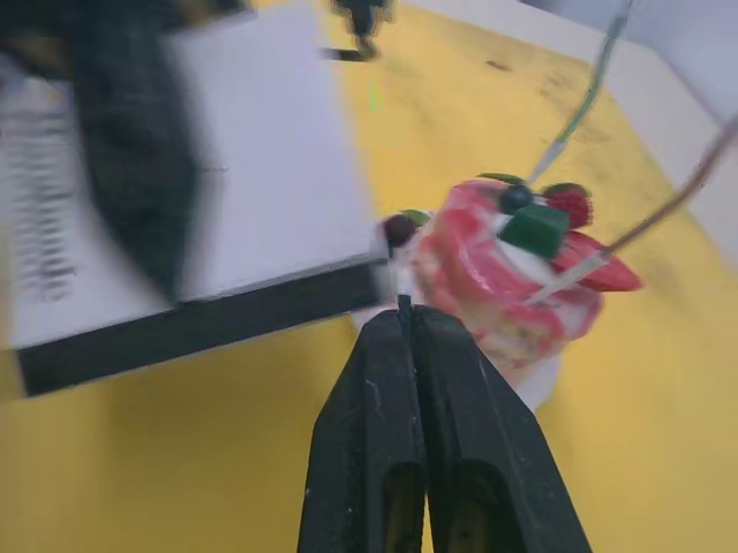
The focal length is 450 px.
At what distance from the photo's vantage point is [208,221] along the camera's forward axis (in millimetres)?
101

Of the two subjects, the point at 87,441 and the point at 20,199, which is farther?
the point at 87,441

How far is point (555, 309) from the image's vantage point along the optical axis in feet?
0.548

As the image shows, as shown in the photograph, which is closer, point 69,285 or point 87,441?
point 69,285

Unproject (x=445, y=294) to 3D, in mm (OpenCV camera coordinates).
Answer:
(30, 6, 177)

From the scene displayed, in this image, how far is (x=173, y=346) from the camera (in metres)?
0.100

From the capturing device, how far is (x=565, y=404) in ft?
0.756

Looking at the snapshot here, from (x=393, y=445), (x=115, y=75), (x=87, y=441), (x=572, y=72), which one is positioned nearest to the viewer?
(x=393, y=445)

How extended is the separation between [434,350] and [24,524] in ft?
0.460

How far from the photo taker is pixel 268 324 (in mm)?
100

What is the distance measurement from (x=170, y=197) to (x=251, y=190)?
0.018m

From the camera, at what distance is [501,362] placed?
18.0 centimetres

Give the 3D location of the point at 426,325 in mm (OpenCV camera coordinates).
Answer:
(11, 9, 90)

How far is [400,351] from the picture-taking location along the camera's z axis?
80 millimetres

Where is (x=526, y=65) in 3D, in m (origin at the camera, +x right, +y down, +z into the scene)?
(0.165, -0.225, 0.470)

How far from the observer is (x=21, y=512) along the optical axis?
0.135 m

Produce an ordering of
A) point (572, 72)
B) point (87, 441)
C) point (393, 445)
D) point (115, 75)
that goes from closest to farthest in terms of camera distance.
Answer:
1. point (393, 445)
2. point (115, 75)
3. point (87, 441)
4. point (572, 72)

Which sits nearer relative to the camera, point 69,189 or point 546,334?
point 69,189

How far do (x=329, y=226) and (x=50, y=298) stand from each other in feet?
0.210

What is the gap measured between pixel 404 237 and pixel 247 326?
0.133 metres

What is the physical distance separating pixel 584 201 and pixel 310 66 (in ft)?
0.411

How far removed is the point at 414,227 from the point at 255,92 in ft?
0.424

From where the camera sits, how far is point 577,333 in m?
0.171
